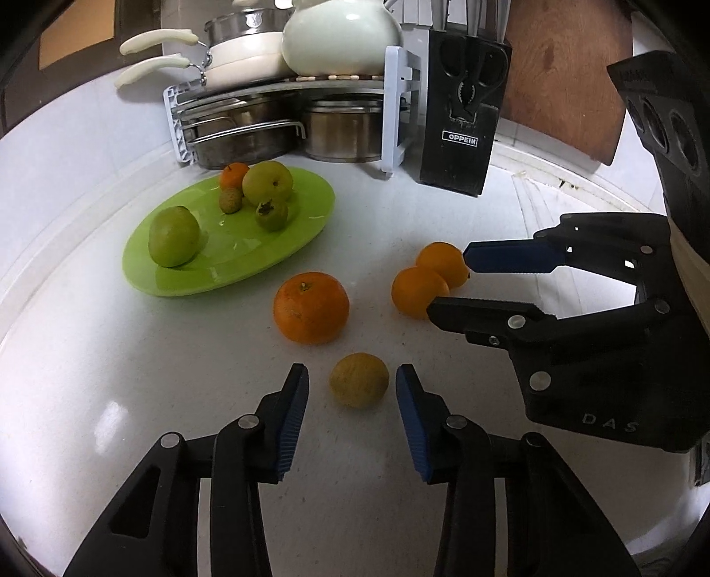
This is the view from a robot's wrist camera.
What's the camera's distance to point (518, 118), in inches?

12 in or so.

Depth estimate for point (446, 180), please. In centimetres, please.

The depth is 29 cm.

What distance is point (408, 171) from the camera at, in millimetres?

338 mm, roughly.

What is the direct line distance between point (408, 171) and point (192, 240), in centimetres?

About 28 cm.

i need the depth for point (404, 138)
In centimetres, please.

Maybe 36 cm.

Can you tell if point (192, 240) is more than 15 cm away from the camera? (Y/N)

Y

